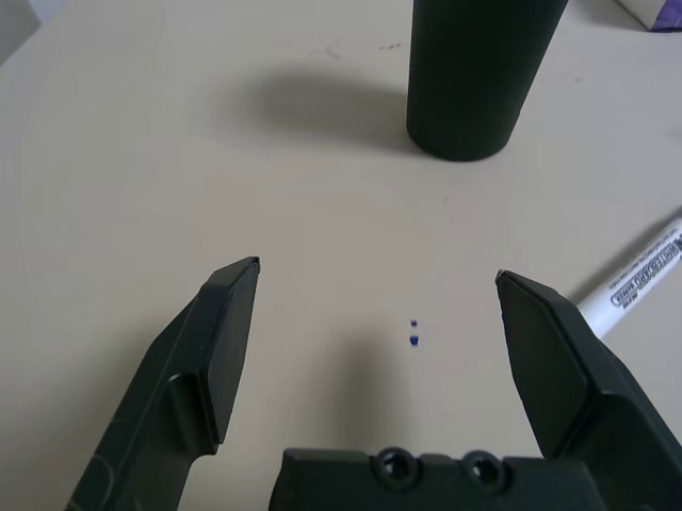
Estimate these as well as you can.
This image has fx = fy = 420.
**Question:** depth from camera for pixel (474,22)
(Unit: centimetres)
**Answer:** ~17.9 centimetres

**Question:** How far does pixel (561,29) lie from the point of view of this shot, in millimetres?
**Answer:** ~342 millimetres

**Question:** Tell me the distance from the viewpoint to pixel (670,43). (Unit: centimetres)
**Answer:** ~31.6 centimetres

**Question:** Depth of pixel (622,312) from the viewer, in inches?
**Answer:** ~7.0 inches

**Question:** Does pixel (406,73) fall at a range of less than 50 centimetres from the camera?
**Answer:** yes

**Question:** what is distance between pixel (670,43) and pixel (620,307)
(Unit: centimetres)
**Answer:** ~26.5 centimetres

